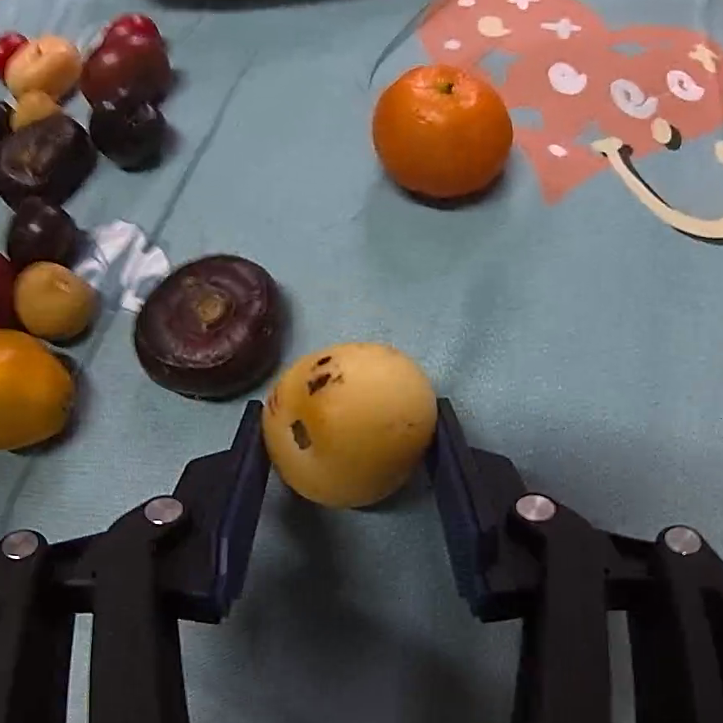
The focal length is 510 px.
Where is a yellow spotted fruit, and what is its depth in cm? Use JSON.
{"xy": [349, 423], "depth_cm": 9.4}
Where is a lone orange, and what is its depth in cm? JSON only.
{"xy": [440, 129], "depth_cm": 13.8}
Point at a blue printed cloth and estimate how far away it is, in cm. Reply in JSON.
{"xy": [686, 325], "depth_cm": 12.9}
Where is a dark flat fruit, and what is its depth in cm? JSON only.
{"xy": [209, 325], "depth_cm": 12.8}
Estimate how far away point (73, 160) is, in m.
0.178
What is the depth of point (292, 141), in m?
0.180
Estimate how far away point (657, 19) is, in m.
0.193
